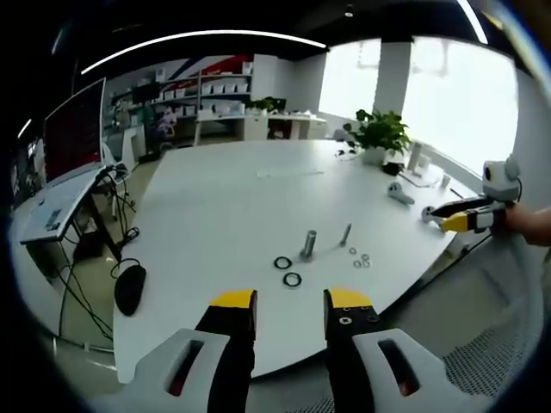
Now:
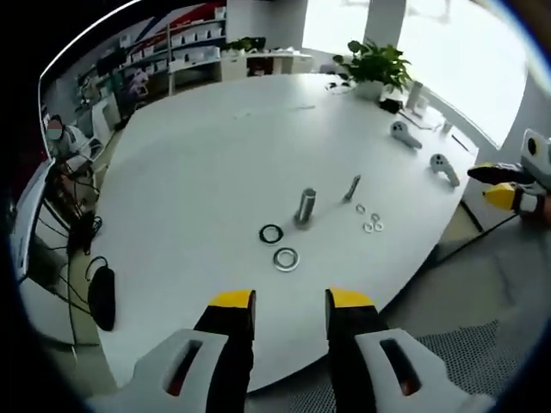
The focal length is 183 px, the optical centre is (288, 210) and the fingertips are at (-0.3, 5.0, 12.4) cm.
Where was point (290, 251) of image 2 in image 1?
[296, 275]
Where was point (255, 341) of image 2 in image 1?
[255, 341]
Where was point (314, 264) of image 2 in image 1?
[314, 286]
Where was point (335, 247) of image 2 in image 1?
[330, 275]
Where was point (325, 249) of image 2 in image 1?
[323, 276]
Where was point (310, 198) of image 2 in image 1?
[312, 236]
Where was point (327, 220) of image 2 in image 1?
[326, 257]
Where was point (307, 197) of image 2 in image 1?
[310, 236]
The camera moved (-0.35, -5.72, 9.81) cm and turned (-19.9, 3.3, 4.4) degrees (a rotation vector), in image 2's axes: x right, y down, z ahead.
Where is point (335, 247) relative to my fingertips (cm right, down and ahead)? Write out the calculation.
Match in image 1: (330, 275)
Lens distortion: too large to triangulate
Depth by eye ≈ 27.3 cm
Right of the camera ≈ 7.3 cm
Down from the camera ≈ 5.7 cm
Offset = (right, down, depth) - fingertips = (7.3, 5.7, 27.3) - (-0.3, 5.0, 12.4) = (7.6, 0.7, 14.9) cm
Is that point where the fingertips would close? no
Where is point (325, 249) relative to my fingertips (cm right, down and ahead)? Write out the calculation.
Match in image 1: (323, 276)
Lens distortion: too large to triangulate
Depth by eye ≈ 27.1 cm
Right of the camera ≈ 5.7 cm
Down from the camera ≈ 5.9 cm
Offset = (right, down, depth) - fingertips = (5.7, 5.9, 27.1) - (-0.3, 5.0, 12.4) = (6.0, 0.9, 14.7) cm
Is that point where the fingertips would close? no
